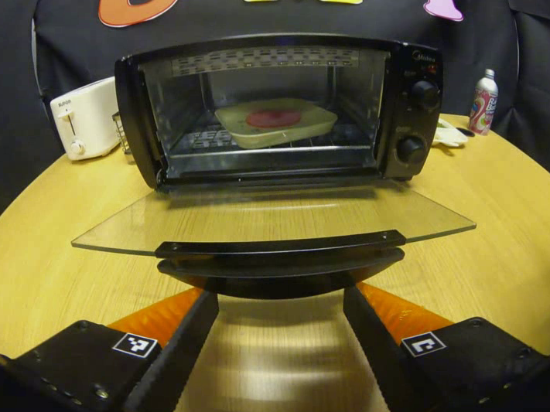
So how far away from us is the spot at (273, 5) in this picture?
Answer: 40.8 centimeters
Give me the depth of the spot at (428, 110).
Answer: 18.6 centimeters
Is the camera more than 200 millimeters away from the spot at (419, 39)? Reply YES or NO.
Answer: YES
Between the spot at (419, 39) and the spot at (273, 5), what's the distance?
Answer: 41.8 centimeters
